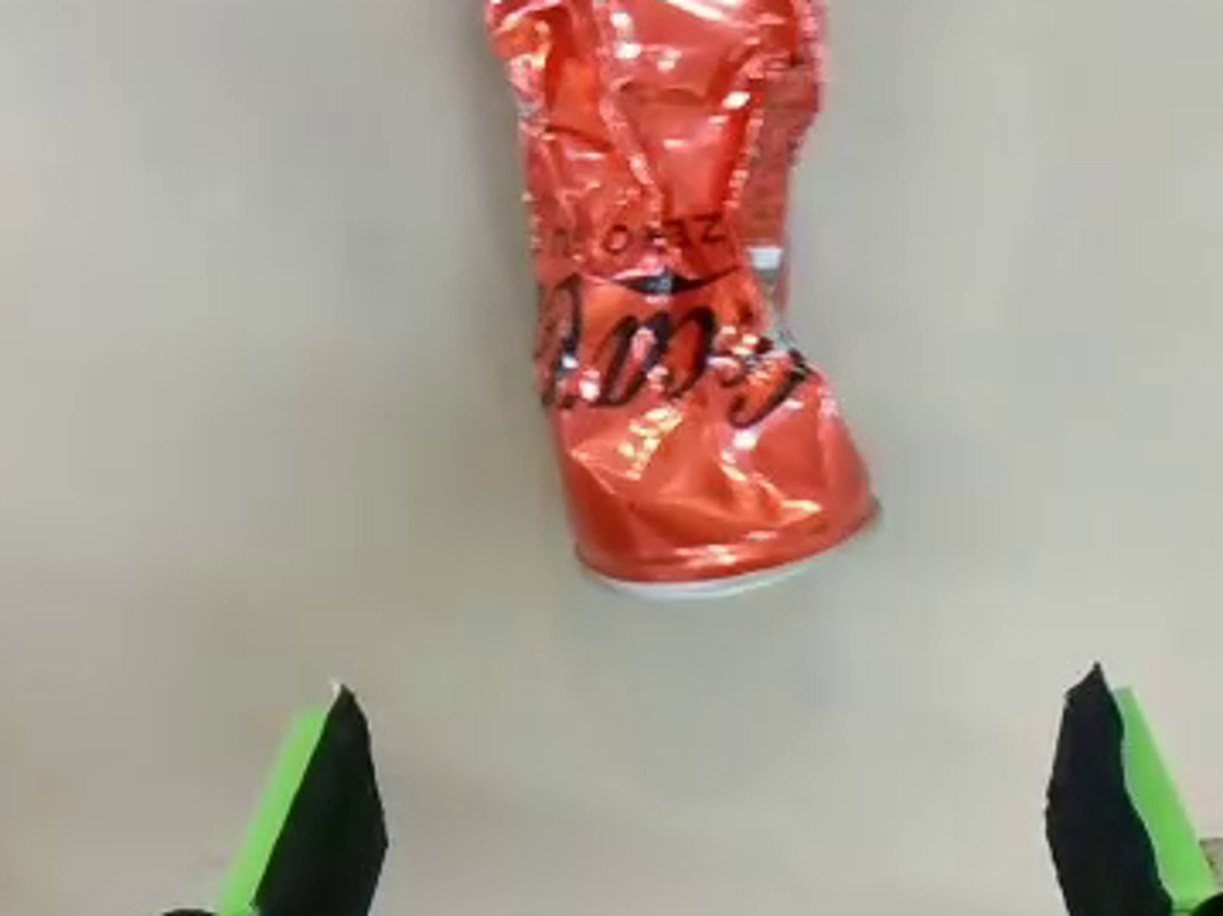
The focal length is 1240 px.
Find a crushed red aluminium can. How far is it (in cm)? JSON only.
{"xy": [666, 182], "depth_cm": 18.2}
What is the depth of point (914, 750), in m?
0.252
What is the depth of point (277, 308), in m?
0.211
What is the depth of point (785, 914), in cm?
25.2
